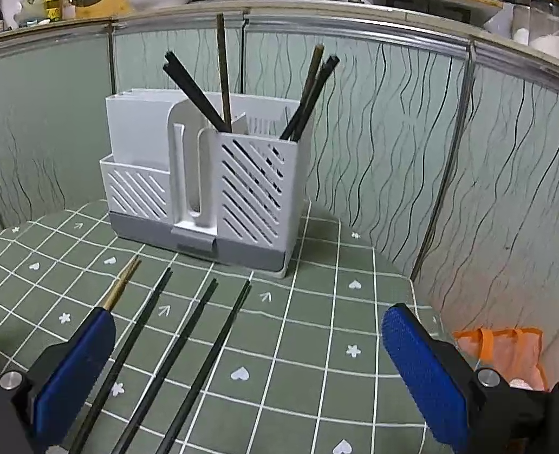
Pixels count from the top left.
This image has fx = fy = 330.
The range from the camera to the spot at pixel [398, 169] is 607 mm.
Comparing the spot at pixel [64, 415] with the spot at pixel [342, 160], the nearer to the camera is the spot at pixel [64, 415].
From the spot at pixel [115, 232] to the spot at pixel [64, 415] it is 398 mm.
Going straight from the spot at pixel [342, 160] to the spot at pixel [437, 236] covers 247 mm.
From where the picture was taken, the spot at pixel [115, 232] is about 420 mm away.
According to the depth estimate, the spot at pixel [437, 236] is 614 mm from the camera.
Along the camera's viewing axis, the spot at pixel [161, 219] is 377 mm out.
